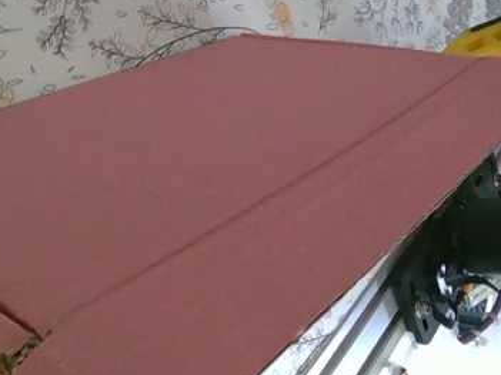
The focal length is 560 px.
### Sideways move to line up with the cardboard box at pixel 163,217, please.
Left 0.6 inches.

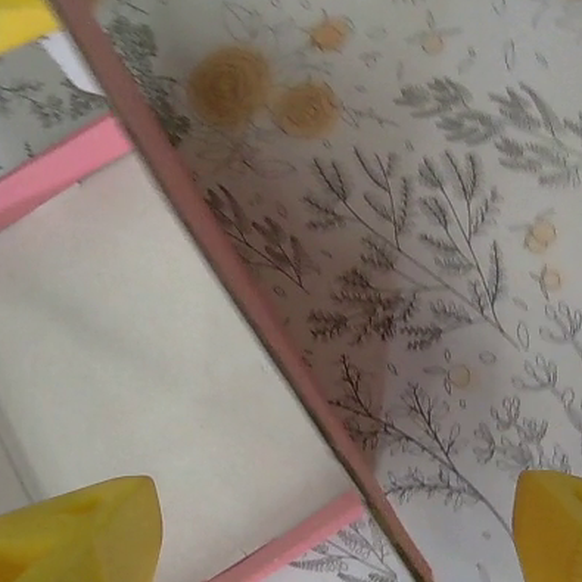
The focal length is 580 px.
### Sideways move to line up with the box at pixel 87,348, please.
Left 4.6 inches.

